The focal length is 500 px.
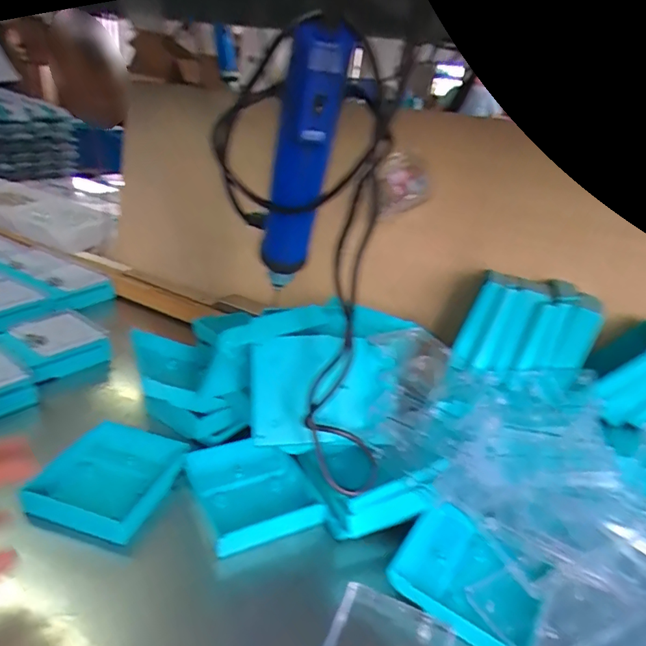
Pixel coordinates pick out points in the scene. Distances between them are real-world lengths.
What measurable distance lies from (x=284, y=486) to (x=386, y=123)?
0.36 metres

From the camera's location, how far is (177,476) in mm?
500

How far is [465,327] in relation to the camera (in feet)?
1.74

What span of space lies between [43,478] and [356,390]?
293mm

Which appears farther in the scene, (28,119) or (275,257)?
(28,119)

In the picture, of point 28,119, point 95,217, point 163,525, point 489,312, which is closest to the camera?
point 163,525

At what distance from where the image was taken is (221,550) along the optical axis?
16.81 inches

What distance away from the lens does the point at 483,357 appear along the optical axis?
521 mm

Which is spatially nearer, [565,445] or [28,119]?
[565,445]

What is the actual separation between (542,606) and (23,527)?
16.03 inches

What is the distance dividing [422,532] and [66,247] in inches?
32.59

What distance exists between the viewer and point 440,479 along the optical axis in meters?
0.45

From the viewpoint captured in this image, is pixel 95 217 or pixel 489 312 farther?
pixel 95 217

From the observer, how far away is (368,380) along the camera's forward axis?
493 millimetres

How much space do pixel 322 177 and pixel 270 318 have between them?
6.15 inches

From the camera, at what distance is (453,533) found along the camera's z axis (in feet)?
1.49

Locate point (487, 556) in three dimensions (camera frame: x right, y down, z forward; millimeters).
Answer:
(147, 208, 443)

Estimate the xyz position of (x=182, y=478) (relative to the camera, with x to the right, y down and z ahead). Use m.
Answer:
(-0.141, 0.156, 0.504)

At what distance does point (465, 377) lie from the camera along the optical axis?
0.50 metres

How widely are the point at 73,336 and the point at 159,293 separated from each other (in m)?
0.20

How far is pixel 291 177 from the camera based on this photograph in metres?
0.36

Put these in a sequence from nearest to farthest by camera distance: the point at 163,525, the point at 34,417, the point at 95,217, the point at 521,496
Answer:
the point at 521,496 < the point at 163,525 < the point at 34,417 < the point at 95,217

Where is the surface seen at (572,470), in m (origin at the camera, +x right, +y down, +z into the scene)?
(0.208, 0.124, 0.416)
